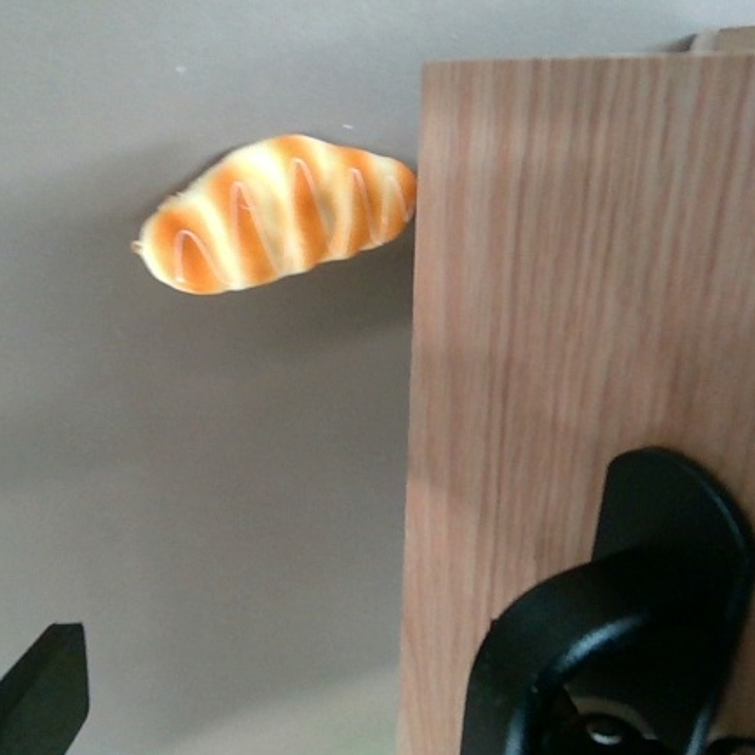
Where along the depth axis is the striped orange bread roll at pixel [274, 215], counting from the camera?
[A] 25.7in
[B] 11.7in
B
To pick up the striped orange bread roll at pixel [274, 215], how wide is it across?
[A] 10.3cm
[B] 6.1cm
B
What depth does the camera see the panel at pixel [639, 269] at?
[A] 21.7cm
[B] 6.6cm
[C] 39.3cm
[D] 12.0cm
D
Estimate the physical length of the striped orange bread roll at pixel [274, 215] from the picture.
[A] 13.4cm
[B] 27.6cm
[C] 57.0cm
A
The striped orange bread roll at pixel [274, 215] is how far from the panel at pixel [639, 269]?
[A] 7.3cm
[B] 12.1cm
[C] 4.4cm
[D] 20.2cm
D
